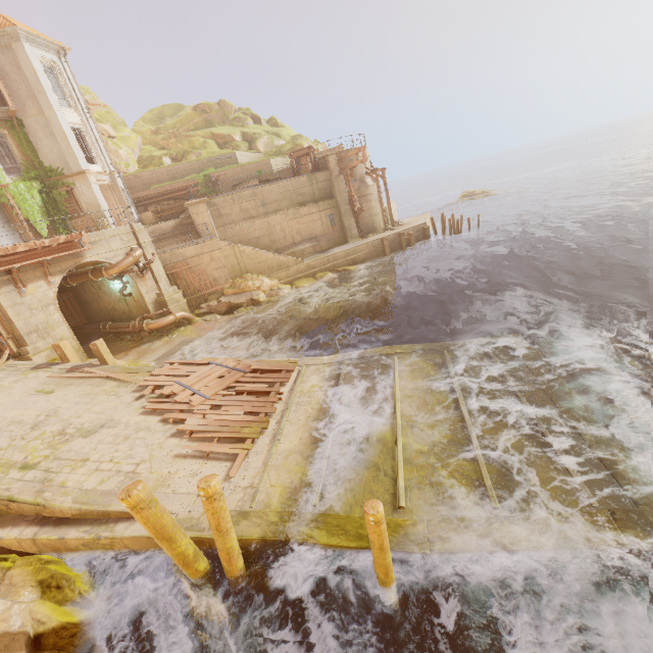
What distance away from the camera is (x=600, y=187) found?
35844mm

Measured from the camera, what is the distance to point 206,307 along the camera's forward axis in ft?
70.1

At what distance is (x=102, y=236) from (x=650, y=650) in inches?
888

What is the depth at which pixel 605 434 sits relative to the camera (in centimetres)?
662

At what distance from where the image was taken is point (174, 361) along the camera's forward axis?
498 inches

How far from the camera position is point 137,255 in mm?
17750

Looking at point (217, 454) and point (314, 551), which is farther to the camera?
point (217, 454)

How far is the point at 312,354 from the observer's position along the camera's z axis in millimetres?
14641

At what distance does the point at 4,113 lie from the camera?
21.7m

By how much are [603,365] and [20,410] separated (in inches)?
690

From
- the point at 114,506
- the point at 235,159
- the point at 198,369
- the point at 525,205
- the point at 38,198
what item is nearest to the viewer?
the point at 114,506

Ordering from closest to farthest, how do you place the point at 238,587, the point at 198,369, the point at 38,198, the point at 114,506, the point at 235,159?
the point at 238,587 < the point at 114,506 < the point at 198,369 < the point at 38,198 < the point at 235,159

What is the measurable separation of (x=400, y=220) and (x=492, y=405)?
2786 cm

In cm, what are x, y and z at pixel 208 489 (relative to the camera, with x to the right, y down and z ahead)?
(-177, 245, 491)

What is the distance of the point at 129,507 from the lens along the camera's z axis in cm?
491

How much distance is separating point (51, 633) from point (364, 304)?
1610 cm

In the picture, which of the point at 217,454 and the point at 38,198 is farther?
the point at 38,198

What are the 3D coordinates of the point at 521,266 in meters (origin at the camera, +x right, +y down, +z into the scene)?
(11.35, -3.47, 18.97)

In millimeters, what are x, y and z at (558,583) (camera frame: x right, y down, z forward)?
(3680, 4068, 5176)

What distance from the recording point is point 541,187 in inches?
1873

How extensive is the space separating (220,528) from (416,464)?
396 centimetres

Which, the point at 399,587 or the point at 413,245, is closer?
the point at 399,587

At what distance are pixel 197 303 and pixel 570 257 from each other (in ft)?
74.1
